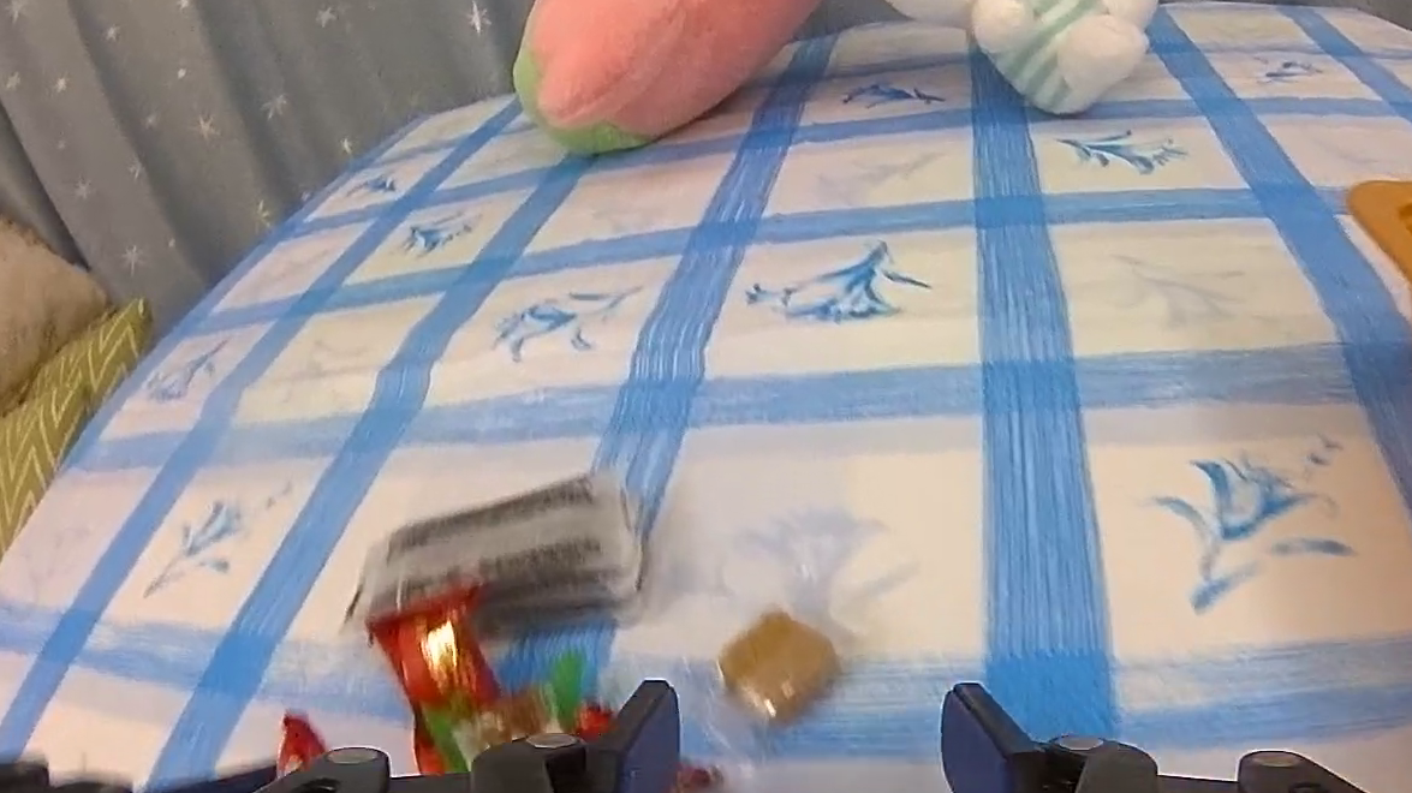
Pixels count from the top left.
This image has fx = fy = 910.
<question>Not the length, the width: how wide is the small brown candy near (780, 662)?
1. 79 millimeters 2. 146 millimeters 3. 23 millimeters 4. 43 millimeters</question>
<answer>3. 23 millimeters</answer>
<question>Give me the range from the camera to the pink-and-green plush near (653, 11).
1. 386 millimeters 2. 198 millimeters 3. 102 millimeters</question>
<answer>1. 386 millimeters</answer>
<question>Give me the direct distance from the small brown candy near (780, 662) to the pink-and-green plush near (653, 11).
1. 1597 millimeters 2. 950 millimeters 3. 565 millimeters 4. 336 millimeters</question>
<answer>4. 336 millimeters</answer>
